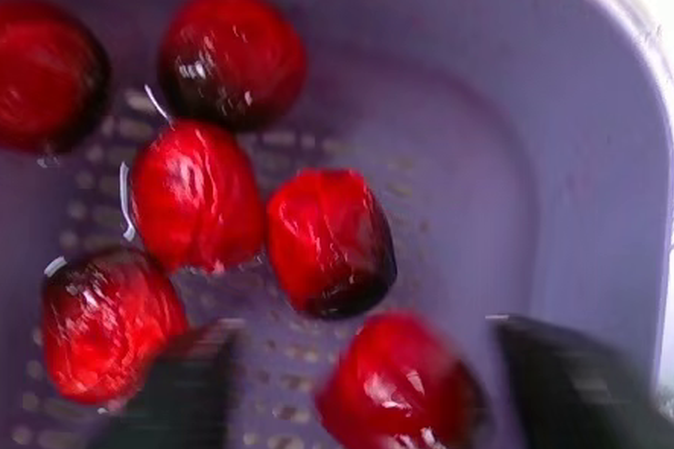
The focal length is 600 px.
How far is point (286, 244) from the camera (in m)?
0.127
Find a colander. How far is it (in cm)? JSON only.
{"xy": [495, 92], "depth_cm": 13.6}
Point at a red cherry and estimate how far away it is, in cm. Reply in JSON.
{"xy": [29, 81], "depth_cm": 11.7}
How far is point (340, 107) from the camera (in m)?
0.148
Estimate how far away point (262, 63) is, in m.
0.122
